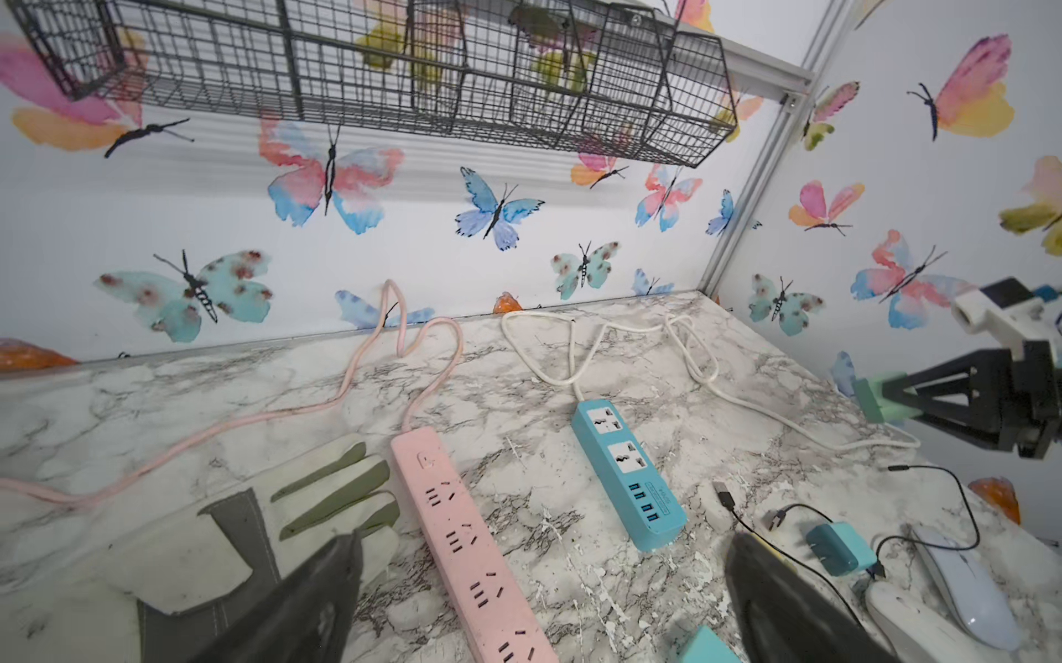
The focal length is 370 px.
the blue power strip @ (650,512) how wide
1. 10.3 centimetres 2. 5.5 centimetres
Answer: 2
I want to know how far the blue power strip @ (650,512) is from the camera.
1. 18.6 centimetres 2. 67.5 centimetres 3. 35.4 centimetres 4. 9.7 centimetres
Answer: 3
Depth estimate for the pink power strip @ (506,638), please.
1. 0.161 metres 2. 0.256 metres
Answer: 2
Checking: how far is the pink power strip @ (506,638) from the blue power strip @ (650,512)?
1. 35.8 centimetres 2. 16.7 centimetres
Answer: 2
